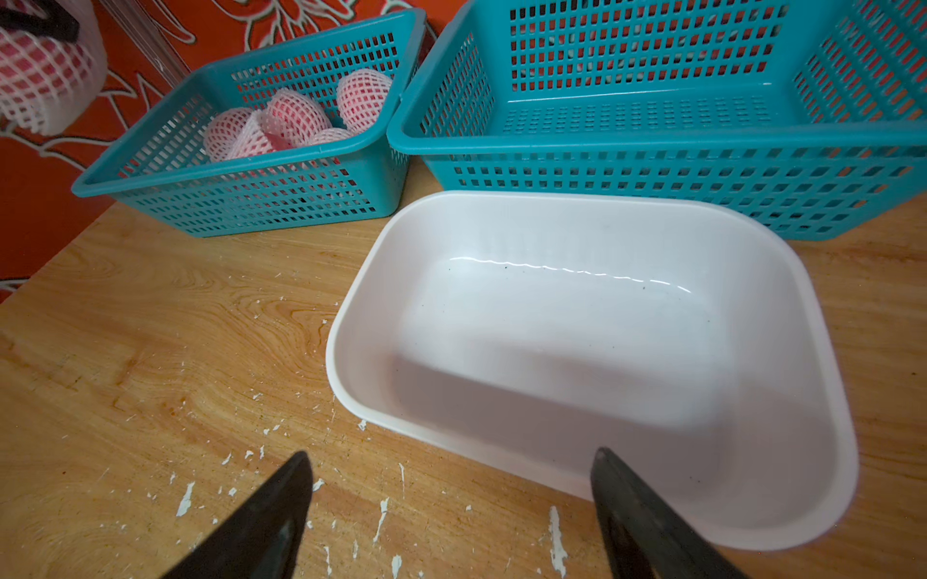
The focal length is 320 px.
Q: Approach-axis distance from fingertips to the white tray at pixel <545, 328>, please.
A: Roughly 5 in ahead of the tips.
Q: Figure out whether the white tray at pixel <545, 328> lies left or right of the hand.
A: Easy: right.
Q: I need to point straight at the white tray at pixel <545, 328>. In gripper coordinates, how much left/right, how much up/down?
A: Shift 3 in right and 2 in down.
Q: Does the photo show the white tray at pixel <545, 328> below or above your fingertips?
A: In the photo, the white tray at pixel <545, 328> is above the fingertips.
